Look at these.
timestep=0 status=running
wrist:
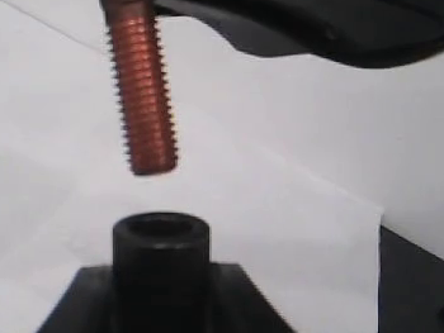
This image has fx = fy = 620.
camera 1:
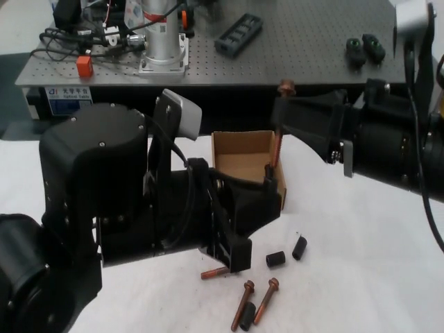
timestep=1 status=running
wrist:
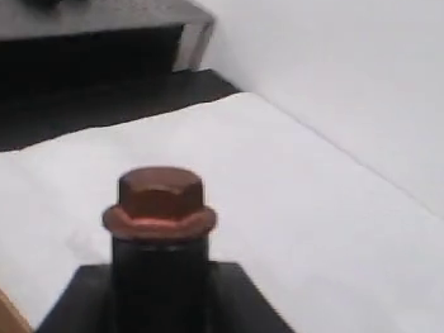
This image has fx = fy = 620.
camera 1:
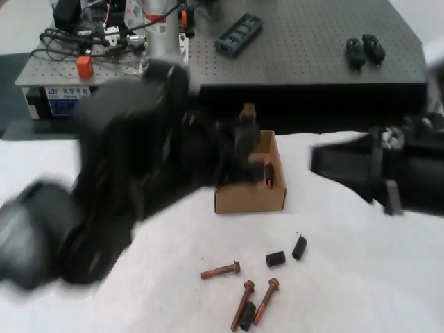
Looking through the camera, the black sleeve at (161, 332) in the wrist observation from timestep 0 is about 105 mm away.
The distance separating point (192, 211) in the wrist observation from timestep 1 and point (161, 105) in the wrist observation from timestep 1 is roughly 507 mm.
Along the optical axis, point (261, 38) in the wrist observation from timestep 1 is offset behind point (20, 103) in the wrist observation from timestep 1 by 183 mm.
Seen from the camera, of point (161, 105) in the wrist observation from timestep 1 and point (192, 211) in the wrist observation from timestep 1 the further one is point (161, 105) in the wrist observation from timestep 1.
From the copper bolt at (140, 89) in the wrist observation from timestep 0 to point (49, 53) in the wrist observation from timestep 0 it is 626 mm.
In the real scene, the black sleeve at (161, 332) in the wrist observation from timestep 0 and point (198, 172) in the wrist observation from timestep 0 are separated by 535 mm, point to point.
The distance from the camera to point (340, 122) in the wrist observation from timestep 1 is 672 mm.
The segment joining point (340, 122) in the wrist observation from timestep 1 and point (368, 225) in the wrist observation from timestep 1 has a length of 136 mm.
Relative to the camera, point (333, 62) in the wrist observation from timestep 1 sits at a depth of 662 mm.
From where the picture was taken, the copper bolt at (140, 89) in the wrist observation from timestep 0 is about 102 mm away.
